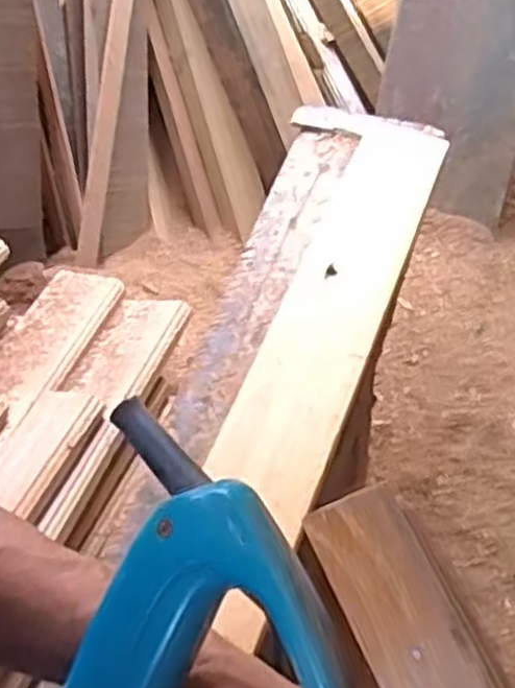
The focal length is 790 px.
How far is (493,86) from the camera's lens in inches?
56.47

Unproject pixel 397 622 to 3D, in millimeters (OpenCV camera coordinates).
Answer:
(50, 100, 298)

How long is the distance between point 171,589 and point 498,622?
1039mm

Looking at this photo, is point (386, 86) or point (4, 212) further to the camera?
point (386, 86)

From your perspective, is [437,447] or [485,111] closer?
[437,447]

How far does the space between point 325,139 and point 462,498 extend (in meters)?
0.630

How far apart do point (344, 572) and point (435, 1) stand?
133.6 cm

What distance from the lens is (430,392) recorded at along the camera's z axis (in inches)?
53.43

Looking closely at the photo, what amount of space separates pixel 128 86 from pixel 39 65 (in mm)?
223

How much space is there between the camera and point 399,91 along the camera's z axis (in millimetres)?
1487

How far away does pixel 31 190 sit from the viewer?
3.669 feet

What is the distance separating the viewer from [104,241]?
1288 mm

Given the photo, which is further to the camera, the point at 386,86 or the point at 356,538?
the point at 386,86

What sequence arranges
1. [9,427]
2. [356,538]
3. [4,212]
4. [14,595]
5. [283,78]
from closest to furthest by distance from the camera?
1. [356,538]
2. [14,595]
3. [9,427]
4. [4,212]
5. [283,78]

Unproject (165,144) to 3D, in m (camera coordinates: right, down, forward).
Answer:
(-0.162, -0.349, 1.352)

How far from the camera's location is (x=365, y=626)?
30.2 cm

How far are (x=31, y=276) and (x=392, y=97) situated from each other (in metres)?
0.773

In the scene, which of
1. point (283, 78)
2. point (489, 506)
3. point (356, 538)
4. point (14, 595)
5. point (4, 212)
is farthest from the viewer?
point (283, 78)

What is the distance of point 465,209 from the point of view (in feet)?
5.010

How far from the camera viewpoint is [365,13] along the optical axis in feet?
4.972

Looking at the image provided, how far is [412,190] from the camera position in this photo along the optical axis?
0.909 m

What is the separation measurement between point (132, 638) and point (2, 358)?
72.0 cm

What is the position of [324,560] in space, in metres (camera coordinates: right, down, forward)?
(0.025, 0.081, 0.307)
